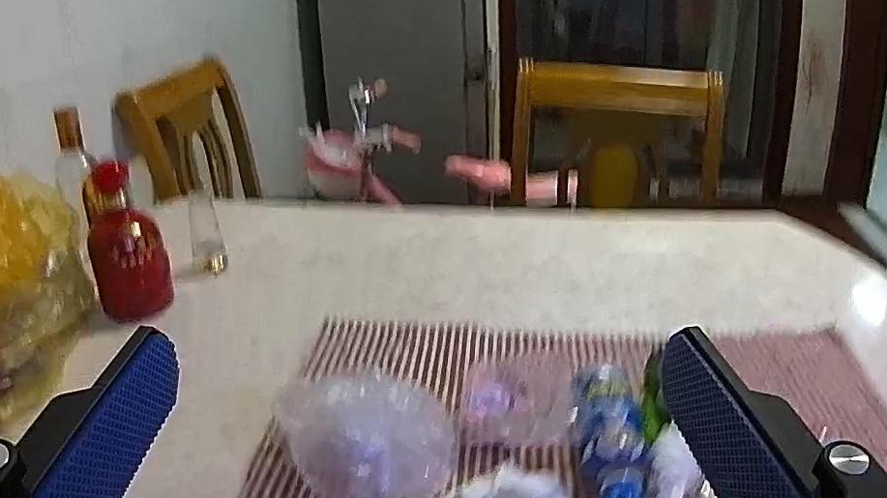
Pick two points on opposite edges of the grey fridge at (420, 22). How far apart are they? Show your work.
Real size ≈ 57.5 cm
Edges: (319, 27), (484, 20)
Size in the image = sqrt((484 - 319)^2 + (27 - 20)^2) = 165 px
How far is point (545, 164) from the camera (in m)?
1.158
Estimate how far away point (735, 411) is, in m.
0.083
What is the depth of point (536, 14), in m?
2.789
